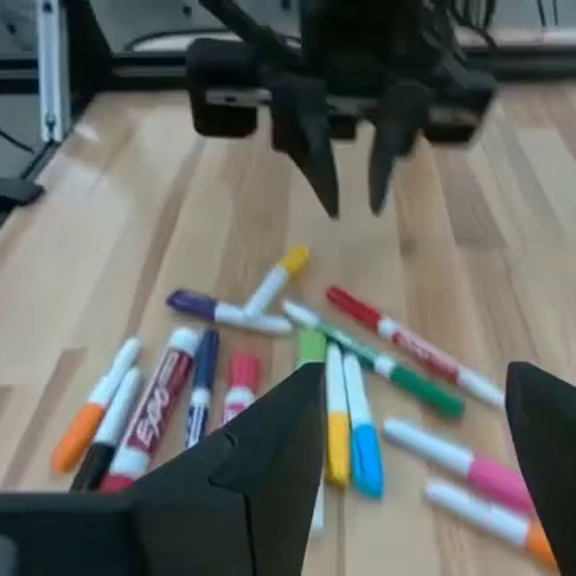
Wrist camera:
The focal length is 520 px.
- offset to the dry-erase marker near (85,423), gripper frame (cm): left by 16, down by 11, forward by 14
